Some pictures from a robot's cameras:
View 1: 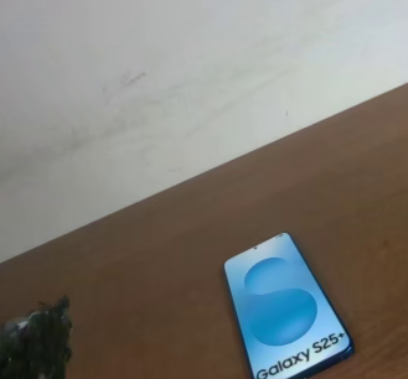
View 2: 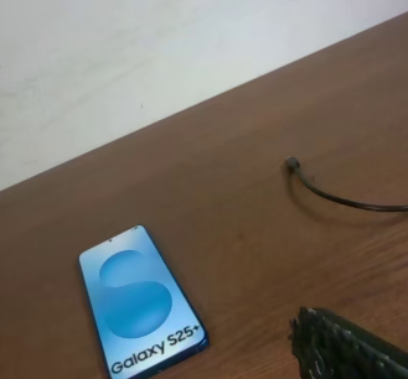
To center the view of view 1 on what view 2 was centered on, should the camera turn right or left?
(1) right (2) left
1
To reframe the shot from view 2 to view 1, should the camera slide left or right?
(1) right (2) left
2
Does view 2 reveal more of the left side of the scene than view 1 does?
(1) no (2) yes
1
